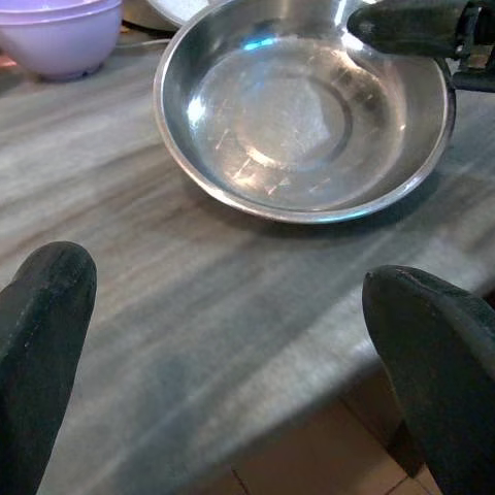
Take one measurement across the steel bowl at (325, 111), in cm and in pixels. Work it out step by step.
Physical size ≈ 15.1 cm
Edges: (156, 111), (454, 111)
Apparent size = 454 - 156 = 298 px
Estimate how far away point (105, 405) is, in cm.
14.2
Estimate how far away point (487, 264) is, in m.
0.182
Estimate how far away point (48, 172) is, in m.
0.269
